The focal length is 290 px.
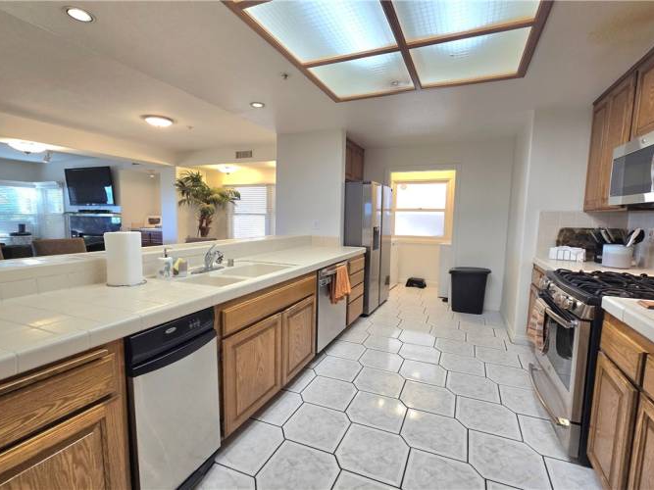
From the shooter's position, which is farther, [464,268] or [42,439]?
[464,268]

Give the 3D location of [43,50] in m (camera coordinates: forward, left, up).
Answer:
(2.36, 2.20, 1.52)

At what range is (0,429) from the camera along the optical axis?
2.57 ft

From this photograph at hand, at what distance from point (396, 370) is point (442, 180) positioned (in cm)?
379

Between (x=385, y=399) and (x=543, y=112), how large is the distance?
2.88 metres

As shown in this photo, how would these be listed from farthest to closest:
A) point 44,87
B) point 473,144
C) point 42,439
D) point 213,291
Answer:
point 473,144
point 44,87
point 213,291
point 42,439

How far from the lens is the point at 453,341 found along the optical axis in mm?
2955

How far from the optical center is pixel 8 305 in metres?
1.22

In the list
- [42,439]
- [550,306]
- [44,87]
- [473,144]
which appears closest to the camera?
[42,439]

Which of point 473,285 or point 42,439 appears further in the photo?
point 473,285

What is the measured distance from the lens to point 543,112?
106 inches

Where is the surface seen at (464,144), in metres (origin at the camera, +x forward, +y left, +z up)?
(4.01, -1.90, 1.39)

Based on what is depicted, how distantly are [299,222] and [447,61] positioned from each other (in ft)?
7.92

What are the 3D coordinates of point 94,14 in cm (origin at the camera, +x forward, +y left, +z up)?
(160, 123, 122)

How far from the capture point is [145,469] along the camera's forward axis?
114 centimetres

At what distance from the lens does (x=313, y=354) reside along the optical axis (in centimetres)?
244

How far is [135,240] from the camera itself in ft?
5.18

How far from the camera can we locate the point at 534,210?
2756 mm

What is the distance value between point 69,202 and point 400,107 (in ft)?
28.8

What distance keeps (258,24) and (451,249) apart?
144 inches

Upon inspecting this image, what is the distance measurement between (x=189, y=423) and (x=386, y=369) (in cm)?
157

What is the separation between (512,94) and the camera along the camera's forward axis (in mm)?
2416

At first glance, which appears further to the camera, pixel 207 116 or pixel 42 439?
pixel 207 116
